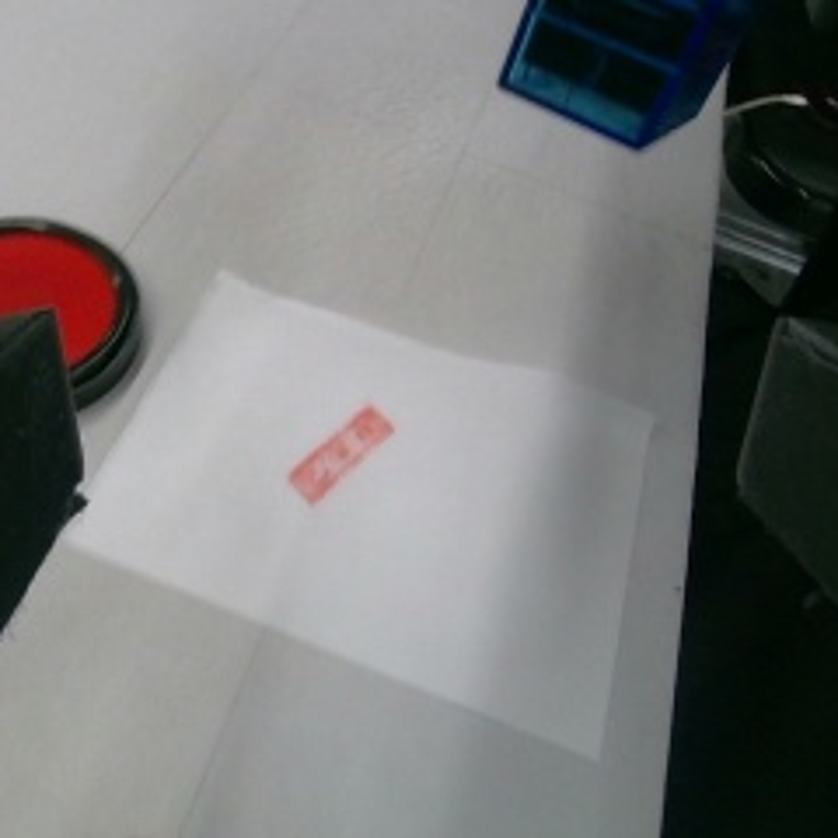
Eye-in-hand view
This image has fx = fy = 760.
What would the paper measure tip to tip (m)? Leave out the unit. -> 0.149
